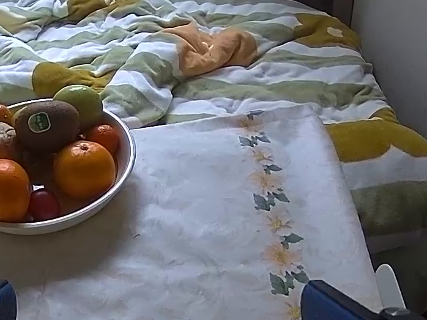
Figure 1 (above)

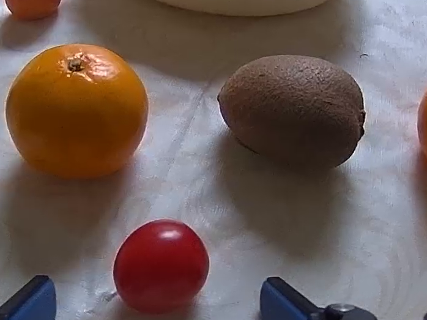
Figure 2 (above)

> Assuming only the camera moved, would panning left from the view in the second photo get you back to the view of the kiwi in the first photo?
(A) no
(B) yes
(A)
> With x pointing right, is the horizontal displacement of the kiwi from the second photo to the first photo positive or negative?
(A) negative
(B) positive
(A)
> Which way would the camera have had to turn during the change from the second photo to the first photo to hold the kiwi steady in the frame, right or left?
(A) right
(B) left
(B)
